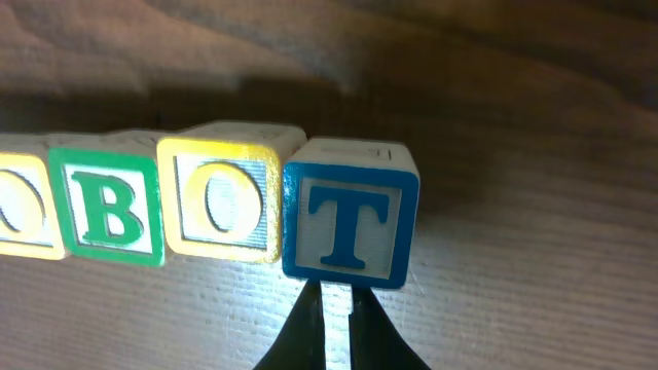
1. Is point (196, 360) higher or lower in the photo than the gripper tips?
lower
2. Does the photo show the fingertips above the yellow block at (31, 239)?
no
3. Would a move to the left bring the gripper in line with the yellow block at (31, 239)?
yes
